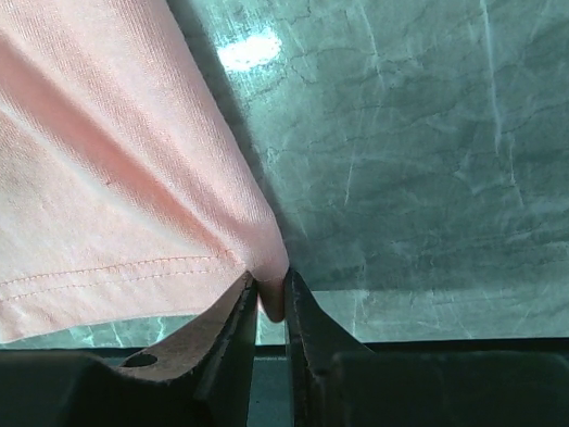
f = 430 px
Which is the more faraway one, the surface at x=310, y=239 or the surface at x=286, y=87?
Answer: The surface at x=310, y=239
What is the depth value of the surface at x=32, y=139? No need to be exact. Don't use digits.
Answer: Twelve centimetres
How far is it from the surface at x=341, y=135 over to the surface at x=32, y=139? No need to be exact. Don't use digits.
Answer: Nine centimetres
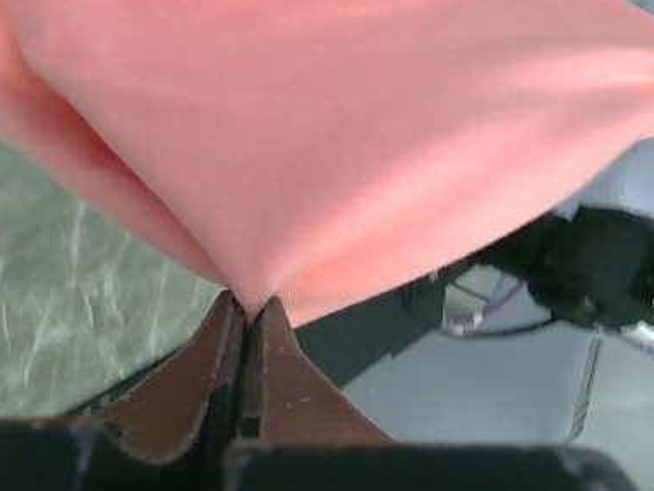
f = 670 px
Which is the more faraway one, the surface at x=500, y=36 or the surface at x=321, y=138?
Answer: The surface at x=500, y=36
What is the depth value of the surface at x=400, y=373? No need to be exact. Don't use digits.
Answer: Fifty-nine centimetres
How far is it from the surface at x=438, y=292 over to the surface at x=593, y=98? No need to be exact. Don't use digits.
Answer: Thirty-five centimetres
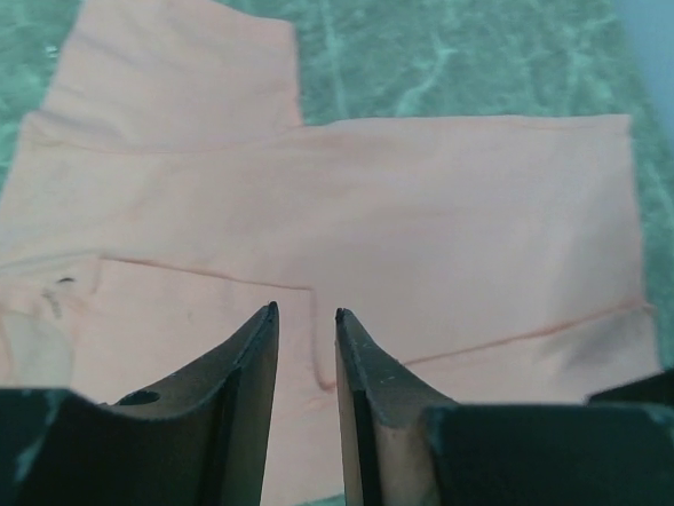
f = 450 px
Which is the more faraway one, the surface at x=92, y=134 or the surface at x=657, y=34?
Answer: The surface at x=657, y=34
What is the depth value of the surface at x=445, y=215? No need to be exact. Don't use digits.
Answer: Forty-six centimetres
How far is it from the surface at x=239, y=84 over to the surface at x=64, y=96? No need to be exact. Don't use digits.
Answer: Fourteen centimetres
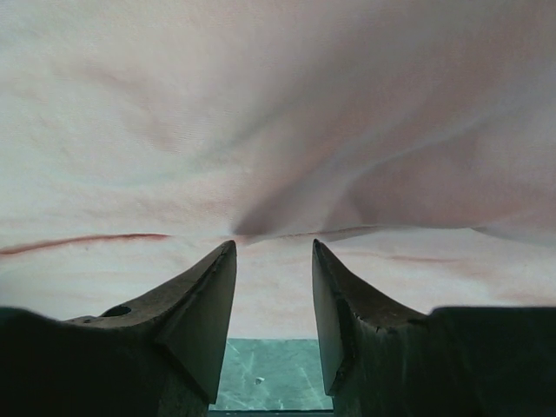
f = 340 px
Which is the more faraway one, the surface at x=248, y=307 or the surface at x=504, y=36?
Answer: The surface at x=248, y=307
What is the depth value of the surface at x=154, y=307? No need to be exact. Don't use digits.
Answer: Eight centimetres
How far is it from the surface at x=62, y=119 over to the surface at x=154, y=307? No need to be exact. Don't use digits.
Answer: Eleven centimetres
